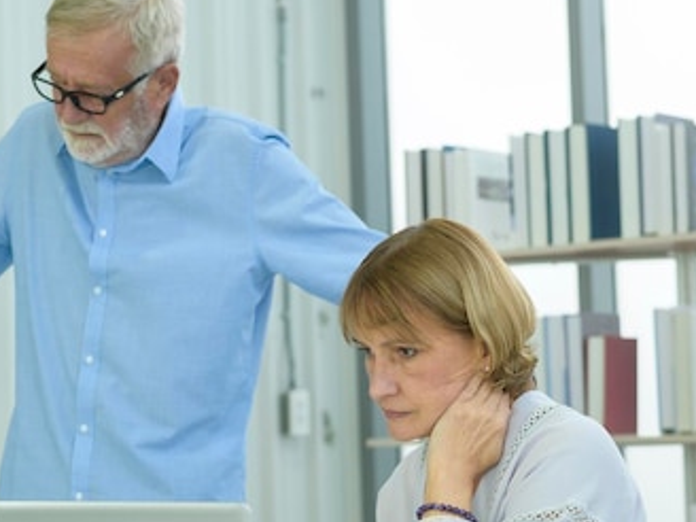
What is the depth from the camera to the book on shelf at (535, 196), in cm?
385.2
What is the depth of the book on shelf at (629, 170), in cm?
370.1
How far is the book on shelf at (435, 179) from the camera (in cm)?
401.2
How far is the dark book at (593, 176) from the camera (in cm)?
379.5
